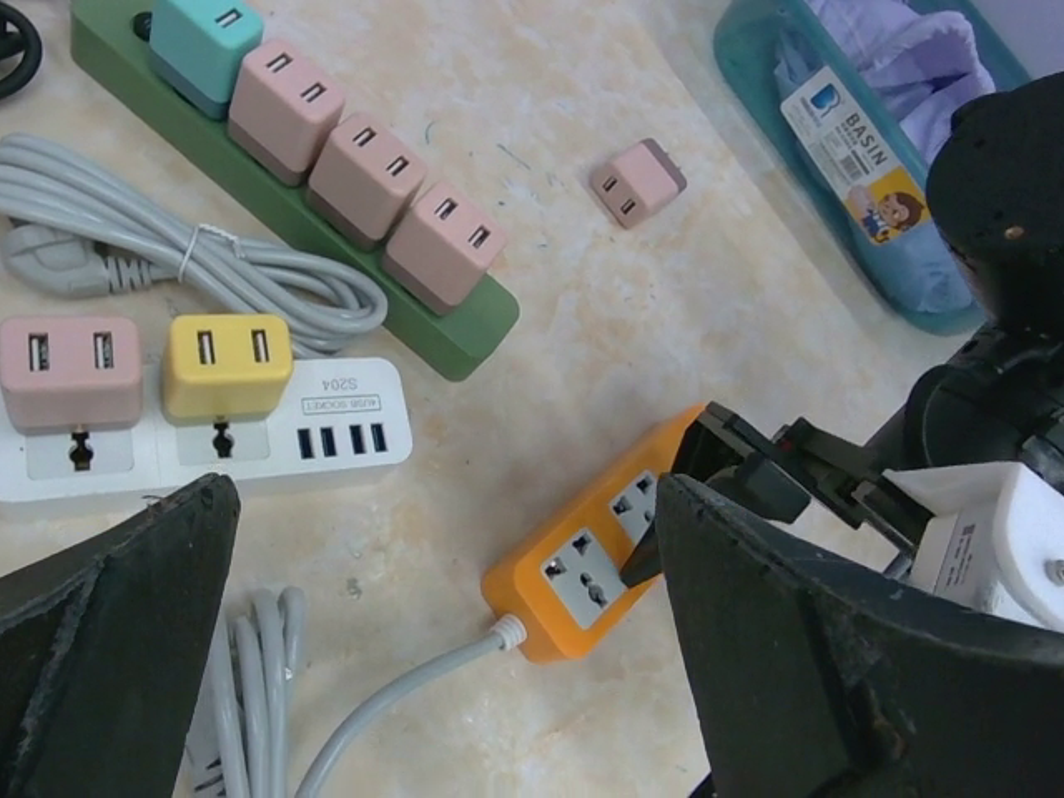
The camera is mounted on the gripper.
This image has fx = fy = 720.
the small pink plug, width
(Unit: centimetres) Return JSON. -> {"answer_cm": 5.0}
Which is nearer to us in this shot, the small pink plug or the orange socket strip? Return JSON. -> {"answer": "orange socket strip"}
